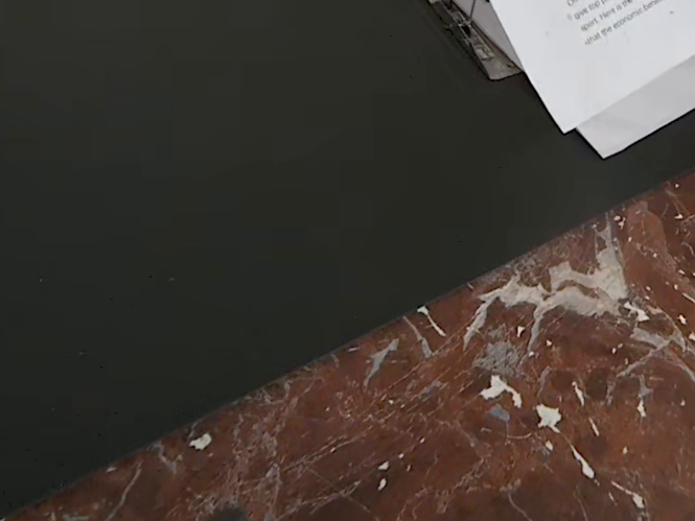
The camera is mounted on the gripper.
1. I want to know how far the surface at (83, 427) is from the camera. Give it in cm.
30.2 centimeters
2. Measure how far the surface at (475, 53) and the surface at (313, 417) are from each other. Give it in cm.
21.4 centimeters
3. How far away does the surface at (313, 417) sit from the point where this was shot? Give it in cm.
29.9 centimeters
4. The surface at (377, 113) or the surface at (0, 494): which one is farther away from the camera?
the surface at (377, 113)
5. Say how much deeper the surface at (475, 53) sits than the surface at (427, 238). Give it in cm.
6.7 centimeters
